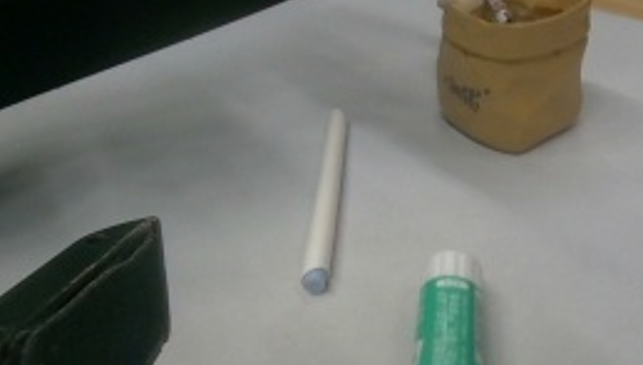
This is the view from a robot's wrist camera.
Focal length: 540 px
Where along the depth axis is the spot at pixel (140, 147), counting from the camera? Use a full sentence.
Seen from the camera, the spot at pixel (140, 147) lies at a depth of 0.385 meters.
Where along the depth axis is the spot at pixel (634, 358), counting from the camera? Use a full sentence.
Seen from the camera, the spot at pixel (634, 358) lies at a depth of 0.187 meters.
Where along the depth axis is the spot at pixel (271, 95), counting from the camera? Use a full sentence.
Seen from the camera, the spot at pixel (271, 95) lies at a depth of 0.408 meters.
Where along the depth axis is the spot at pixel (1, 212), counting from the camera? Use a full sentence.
Seen from the camera, the spot at pixel (1, 212) lies at a depth of 0.354 meters.
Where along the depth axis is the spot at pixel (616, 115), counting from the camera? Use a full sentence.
Seen from the camera, the spot at pixel (616, 115) lies at a depth of 0.306 meters.
